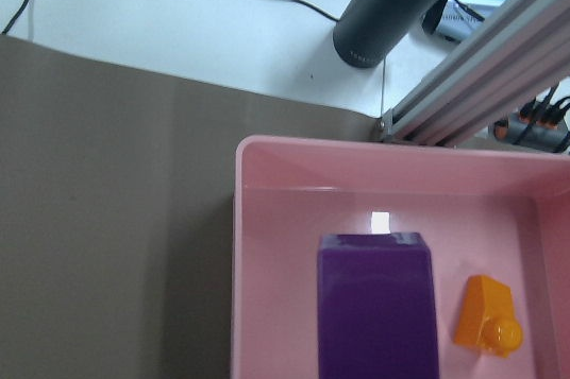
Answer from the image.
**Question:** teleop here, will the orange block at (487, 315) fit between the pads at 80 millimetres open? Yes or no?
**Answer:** Yes.

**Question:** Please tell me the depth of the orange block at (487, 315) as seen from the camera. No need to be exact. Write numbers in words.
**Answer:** Four hundred fifteen millimetres.

